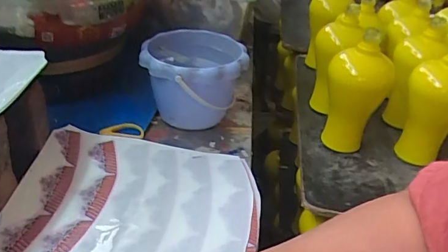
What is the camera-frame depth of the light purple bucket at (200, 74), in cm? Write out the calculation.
Opposite edges: (138, 63), (249, 63)
Actual size across the view ~ 16.8 cm
Apparent size = 249 - 138 = 111 px
Focal length ~ 420 px
Depth = focal length * actual size / apparent size = 420 * 16.8 / 111 = 63.6 cm
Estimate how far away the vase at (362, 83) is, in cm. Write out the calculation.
Opposite edges: (380, 33), (322, 142)
Actual size across the view ~ 20.6 cm
Apparent size = sqrt((380 - 322)**2 + (142 - 33)**2) = 123 px
Depth = focal length * actual size / apparent size = 420 * 20.6 / 123 = 70.3 cm
